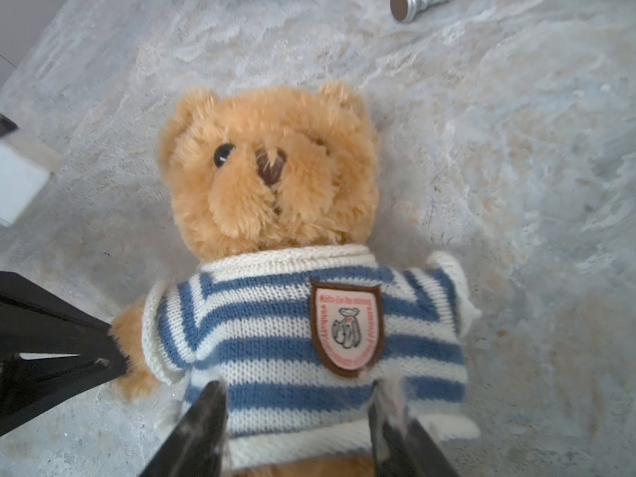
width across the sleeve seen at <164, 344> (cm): 2.4
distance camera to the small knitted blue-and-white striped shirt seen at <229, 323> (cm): 14.3
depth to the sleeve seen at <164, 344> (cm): 16.8
